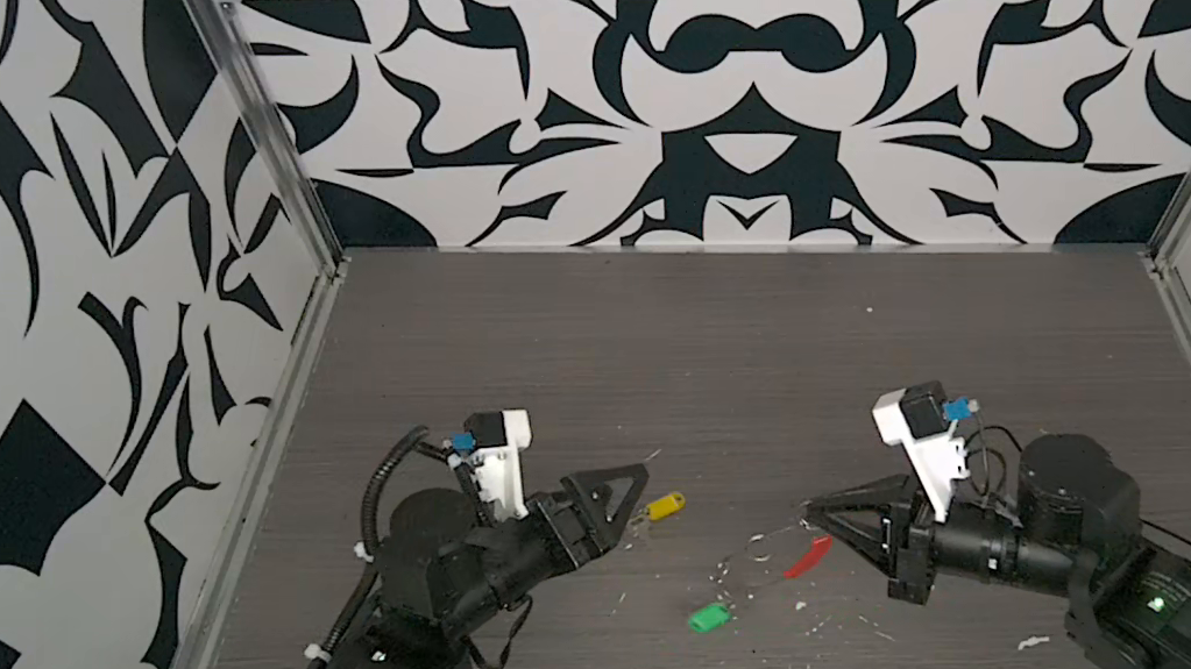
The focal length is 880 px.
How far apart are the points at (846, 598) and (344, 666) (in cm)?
50.3
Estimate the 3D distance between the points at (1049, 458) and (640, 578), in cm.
50.5
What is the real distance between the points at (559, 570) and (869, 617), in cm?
36.1
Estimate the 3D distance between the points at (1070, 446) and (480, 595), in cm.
42.8
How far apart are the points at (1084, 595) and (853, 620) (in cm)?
37.5
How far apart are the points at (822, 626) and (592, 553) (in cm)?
32.5
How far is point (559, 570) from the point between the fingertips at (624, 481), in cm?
10.4
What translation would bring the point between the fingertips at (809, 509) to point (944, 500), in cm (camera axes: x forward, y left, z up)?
-5.1, -9.1, 1.5
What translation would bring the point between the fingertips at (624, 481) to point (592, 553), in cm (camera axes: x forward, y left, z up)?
-9.8, 1.5, -4.0
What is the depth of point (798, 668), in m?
0.869
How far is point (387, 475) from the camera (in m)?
0.566
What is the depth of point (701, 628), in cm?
82.3
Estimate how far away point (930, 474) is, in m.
0.619
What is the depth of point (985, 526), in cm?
60.9
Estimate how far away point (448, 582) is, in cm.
61.1
